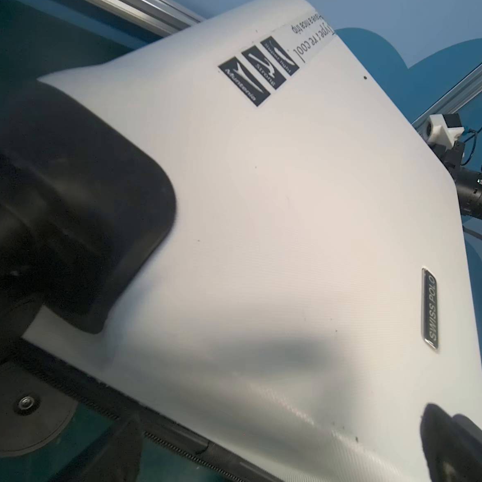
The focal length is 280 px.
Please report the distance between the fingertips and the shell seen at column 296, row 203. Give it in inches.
3.5
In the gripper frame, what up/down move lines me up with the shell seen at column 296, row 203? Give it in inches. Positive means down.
-1.7
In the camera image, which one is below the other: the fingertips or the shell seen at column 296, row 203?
the fingertips
